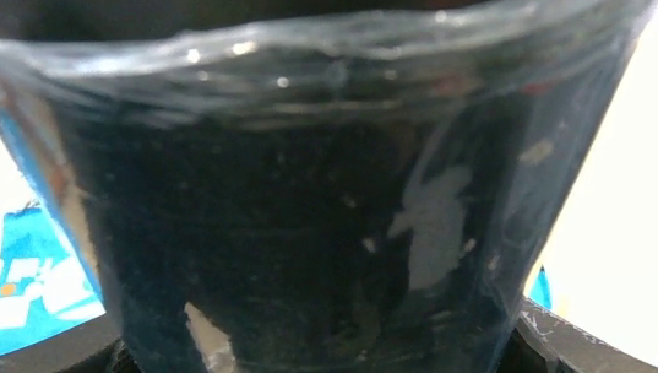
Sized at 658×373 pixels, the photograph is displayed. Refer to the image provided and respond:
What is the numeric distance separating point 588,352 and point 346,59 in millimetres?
70

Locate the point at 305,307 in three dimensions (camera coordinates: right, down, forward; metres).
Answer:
(-0.003, 0.015, 0.064)

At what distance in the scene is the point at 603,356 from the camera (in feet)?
0.276

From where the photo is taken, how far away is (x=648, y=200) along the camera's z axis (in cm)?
44.6

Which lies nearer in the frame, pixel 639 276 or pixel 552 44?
pixel 552 44

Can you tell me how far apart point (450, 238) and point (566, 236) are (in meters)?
0.419

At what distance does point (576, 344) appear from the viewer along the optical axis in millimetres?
89

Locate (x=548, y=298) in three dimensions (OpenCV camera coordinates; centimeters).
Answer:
(16.6, 8.5, 38.4)

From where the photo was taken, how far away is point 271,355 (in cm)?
7.1

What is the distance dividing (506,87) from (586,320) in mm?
399

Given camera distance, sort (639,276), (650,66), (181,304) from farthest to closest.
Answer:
(650,66) → (639,276) → (181,304)

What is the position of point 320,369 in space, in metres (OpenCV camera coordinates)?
(-0.001, 0.025, 0.073)

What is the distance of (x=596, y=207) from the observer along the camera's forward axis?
0.447 meters

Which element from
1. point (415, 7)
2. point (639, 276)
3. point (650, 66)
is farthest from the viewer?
point (650, 66)

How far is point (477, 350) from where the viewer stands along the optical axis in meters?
0.081

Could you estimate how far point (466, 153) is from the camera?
0.054 m

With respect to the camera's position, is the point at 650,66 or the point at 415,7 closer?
the point at 415,7

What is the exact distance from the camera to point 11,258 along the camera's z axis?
1.435 ft

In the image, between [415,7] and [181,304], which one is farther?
[181,304]

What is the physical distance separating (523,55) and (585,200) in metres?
0.456

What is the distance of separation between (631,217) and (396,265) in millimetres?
456

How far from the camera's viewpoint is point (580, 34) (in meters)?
0.050

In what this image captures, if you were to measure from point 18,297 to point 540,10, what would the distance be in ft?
1.513
